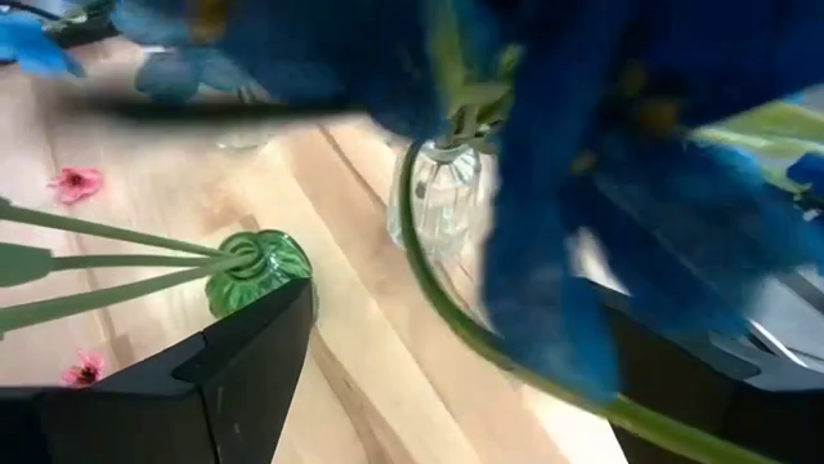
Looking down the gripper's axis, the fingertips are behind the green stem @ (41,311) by 15.0cm.
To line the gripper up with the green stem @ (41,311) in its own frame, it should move 26.2cm to the left and 9.8cm down.
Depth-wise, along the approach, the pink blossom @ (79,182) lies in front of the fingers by 23.8cm.
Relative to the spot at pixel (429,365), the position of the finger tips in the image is higher.
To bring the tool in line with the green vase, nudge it left.
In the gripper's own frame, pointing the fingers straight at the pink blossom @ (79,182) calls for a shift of 28.3cm to the left and 3.0cm down.
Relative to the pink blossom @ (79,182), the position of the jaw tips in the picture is lower.
